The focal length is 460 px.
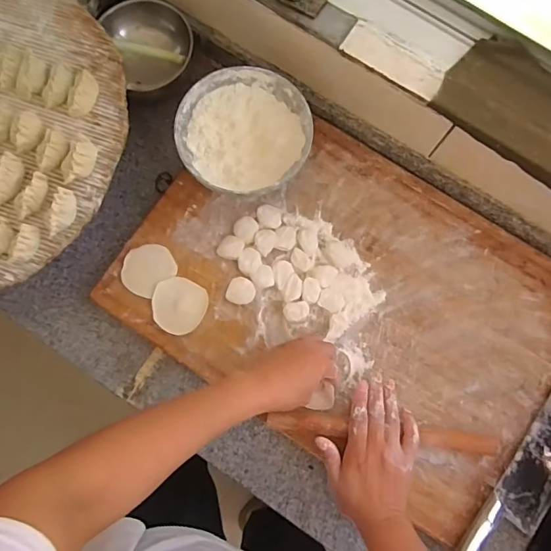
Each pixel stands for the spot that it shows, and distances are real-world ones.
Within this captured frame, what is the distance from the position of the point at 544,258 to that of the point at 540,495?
30.3cm

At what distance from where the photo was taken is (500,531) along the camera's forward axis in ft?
1.890

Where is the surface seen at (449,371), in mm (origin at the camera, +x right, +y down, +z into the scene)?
(225, 124, 588)

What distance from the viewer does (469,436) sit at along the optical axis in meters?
0.551

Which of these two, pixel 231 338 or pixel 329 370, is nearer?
pixel 329 370

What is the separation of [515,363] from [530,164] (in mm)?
254

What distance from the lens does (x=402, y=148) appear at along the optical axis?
2.052 ft

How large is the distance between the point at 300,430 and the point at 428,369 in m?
0.184

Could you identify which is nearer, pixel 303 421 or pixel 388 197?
pixel 303 421

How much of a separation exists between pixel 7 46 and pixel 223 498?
1.168 metres

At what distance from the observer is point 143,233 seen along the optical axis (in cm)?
61.7

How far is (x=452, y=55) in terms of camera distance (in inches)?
20.68

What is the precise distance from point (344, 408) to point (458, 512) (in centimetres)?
18.3

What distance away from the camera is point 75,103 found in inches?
20.65

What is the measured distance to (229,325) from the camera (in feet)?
1.965

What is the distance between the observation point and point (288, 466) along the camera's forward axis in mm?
589

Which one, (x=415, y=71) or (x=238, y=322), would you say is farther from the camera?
(x=238, y=322)

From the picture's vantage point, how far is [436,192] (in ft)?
2.086

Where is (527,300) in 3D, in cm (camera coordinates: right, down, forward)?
(33.3, 3.3, 60.3)

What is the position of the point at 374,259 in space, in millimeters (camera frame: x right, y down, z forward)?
(133, -22, 614)

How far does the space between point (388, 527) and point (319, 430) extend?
0.407 feet
